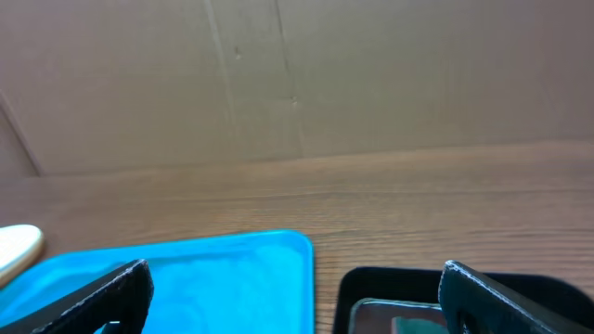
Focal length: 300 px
estimated depth of the surface at column 86, row 318 (centimeters): 6.7
the surface at column 212, row 151 observed depth (centimeters): 72.5
the surface at column 56, row 109 depth estimate (centimeters): 78.8
camera depth of the surface at column 472, row 100 (centimeters): 53.2
camera-to-surface at column 404, row 158 distance (centimeters): 53.9
the surface at column 477, row 37 camera depth (centimeters): 48.8
depth at the surface at column 137, row 52 (centimeters): 65.4
